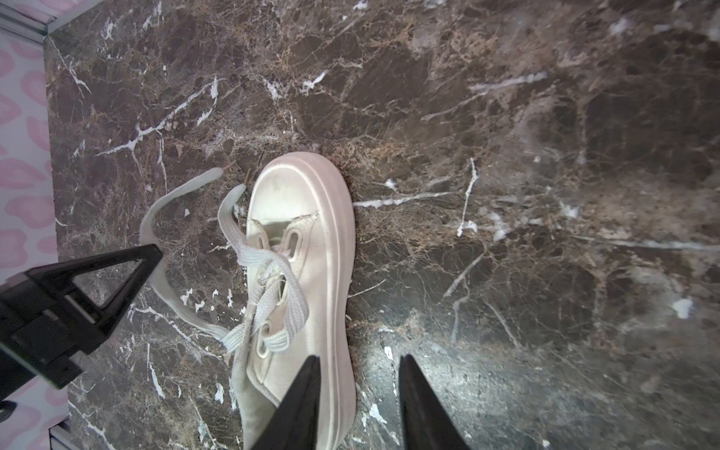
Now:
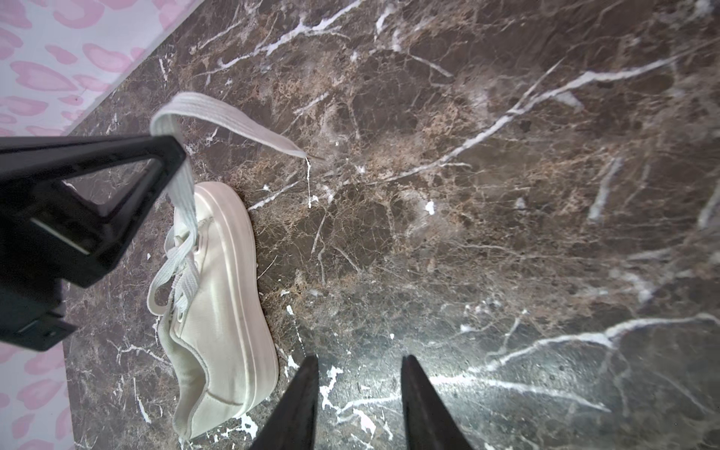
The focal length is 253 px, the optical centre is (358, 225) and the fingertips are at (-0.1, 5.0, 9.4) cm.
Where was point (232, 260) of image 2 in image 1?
[335, 280]
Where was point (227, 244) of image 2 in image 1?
[333, 257]
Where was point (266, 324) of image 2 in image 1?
[349, 358]
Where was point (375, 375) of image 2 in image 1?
out of view
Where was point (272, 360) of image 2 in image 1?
[352, 404]
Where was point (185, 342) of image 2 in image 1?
[267, 390]
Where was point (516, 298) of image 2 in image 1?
out of view
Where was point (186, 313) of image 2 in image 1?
[273, 351]
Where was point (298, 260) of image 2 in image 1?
[419, 298]
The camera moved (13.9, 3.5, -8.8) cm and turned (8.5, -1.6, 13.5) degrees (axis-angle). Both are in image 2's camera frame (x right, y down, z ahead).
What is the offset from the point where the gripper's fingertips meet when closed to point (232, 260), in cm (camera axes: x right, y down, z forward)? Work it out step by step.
Match in image 1: (335, 280)
Lens distortion: small
Without the rotation = (335, 280) rotated by (-8.5, 1.6, -13.5) degrees = (360, 324)
Disparity in x = 360 - 232 = 128 px
Pixels from centre = 360 - 358 = 2 px
Depth = (focal length * move right - pixels from centre * move ahead) / disparity = (253 * 13.9 - 2 * (-8.8)) / 128 = (3516.7 - (-17.6)) / 128 = 3534.3 / 128 = 27.6 cm
Right of the camera ≈ -13.8 cm
Down from the camera ≈ 3.6 cm
Offset = (right, down, depth) - fingertips = (-13.8, 3.6, 27.6) - (-0.1, 5.0, 9.4) = (-13.7, -1.4, 18.2) cm
Between the fingers? no
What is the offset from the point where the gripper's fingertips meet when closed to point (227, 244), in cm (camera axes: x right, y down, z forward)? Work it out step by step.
Match in image 1: (333, 257)
Lens distortion: small
Without the rotation = (333, 257) rotated by (-8.5, 1.6, -13.5) degrees = (352, 300)
Disparity in x = 352 - 227 = 125 px
Pixels from centre = 352 - 358 = -6 px
Depth = (focal length * move right - pixels from centre * move ahead) / disparity = (253 * 13.9 - (-6) * (-8.8)) / 125 = (3516.7 - 52.8) / 125 = 3463.9 / 125 = 27.7 cm
Right of the camera ≈ -14.3 cm
Down from the camera ≈ 1.9 cm
Offset = (right, down, depth) - fingertips = (-14.3, 1.9, 27.7) - (-0.1, 5.0, 9.4) = (-14.2, -3.1, 18.3) cm
Between the fingers? no
